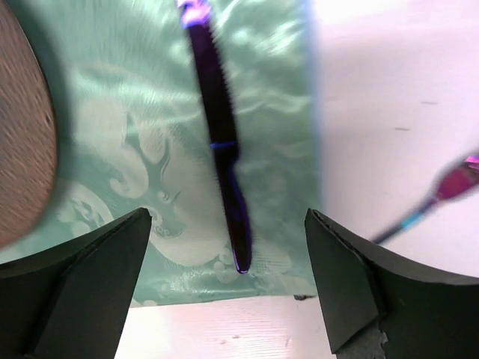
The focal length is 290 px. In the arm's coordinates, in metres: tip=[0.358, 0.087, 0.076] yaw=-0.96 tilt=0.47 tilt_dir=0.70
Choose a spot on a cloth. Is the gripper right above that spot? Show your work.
Cloth: pixel (114, 56)
Where the gripper would land: (234, 172)
Gap right in the picture: about -0.072 m
Gap up in the picture: about 0.075 m
Picture right, in the arm's axes = (cos(yaw), sin(yaw)) = (cos(-0.96), sin(-0.96)) = (0.574, -0.819)
Picture up, in the arm's axes = (-sin(yaw), cos(yaw)) = (0.819, 0.574)
Move = gap right * picture right + gap up * picture up = -0.072 * (0.574, -0.819) + 0.075 * (0.819, 0.574) = (0.020, 0.102) m
New position = tip + move = (0.358, 0.087) + (0.020, 0.102) = (0.378, 0.189) m
Distance to move = sqrt(0.020^2 + 0.102^2) = 0.104 m
Lined up (within 0.02 m)? 0.104 >= 0.02, so no
